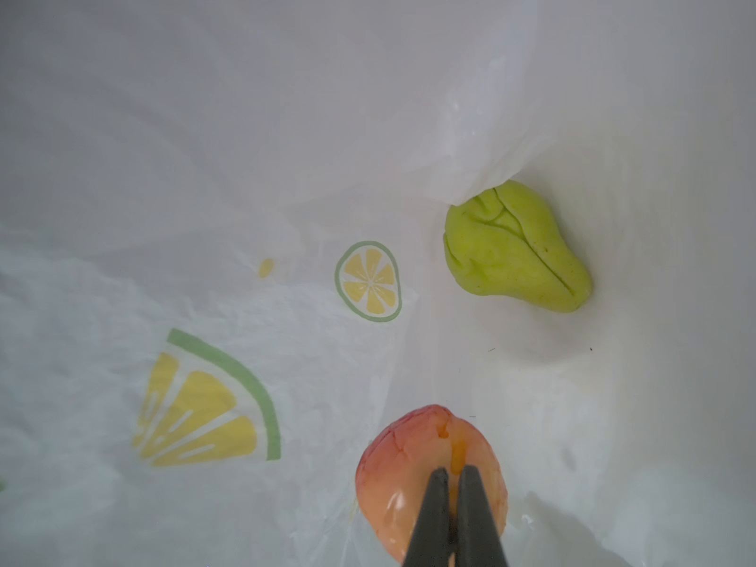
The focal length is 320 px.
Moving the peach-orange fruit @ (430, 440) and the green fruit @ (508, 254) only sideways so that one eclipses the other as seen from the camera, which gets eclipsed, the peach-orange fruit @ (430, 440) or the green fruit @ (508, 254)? the green fruit
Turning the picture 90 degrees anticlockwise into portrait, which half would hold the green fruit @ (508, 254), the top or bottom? top
